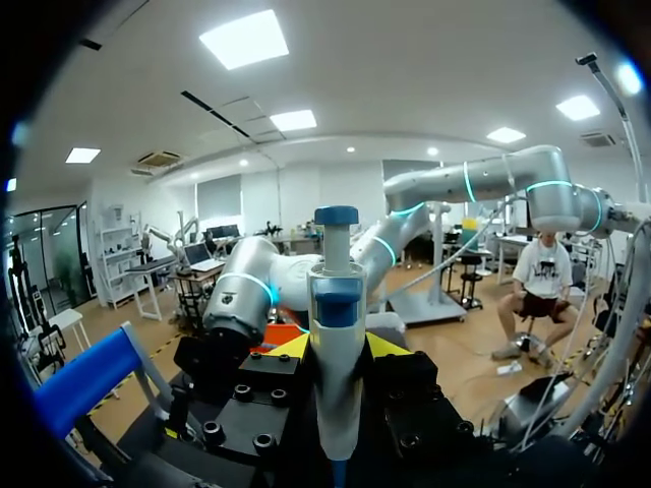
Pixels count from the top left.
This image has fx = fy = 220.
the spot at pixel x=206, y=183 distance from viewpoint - 521 centimetres.
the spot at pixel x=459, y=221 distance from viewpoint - 523 centimetres.
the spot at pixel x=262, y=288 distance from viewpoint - 31 centimetres.
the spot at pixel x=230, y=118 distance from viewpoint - 223 centimetres.
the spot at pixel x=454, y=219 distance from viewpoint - 523 centimetres.
